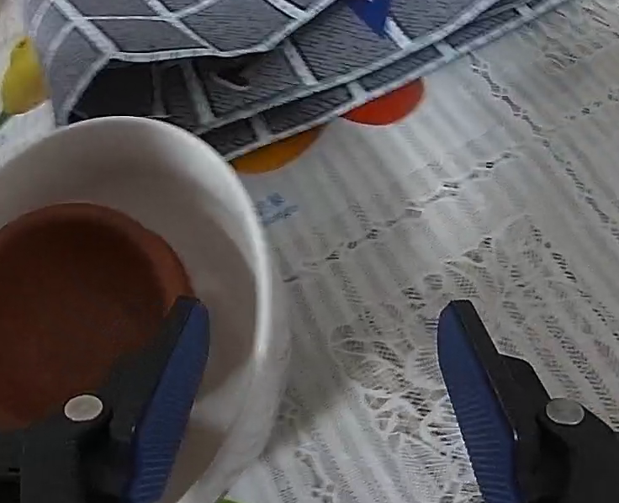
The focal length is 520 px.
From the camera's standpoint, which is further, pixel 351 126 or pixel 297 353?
pixel 351 126

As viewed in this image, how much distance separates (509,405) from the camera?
79 millimetres

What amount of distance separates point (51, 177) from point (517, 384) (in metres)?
0.14

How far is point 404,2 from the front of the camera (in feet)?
0.61

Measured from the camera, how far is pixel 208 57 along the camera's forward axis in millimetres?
193

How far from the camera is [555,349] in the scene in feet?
0.47

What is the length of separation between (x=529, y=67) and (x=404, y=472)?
0.511 ft

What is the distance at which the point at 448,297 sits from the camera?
0.517 ft

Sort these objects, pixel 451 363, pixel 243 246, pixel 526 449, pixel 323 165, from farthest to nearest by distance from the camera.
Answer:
1. pixel 323 165
2. pixel 243 246
3. pixel 451 363
4. pixel 526 449

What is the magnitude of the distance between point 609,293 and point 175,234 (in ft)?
0.44

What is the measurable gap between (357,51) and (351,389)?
0.394 ft

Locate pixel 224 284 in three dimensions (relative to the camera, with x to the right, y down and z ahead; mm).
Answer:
(-23, 9, 138)

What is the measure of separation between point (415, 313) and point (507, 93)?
93mm

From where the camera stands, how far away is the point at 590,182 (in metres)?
0.16

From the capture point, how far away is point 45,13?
186mm

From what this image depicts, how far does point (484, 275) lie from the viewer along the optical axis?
0.16 metres

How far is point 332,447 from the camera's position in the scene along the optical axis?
0.485ft

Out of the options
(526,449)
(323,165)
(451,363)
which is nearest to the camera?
(526,449)

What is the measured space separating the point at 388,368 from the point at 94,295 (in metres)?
0.09

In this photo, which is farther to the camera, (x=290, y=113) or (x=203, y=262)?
(x=290, y=113)

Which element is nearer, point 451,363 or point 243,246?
point 451,363

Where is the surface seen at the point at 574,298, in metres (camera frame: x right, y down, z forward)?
(0.082, 0.017, 0.147)

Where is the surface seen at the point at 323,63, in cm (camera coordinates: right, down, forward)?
(0.5, -6.9, 18.3)
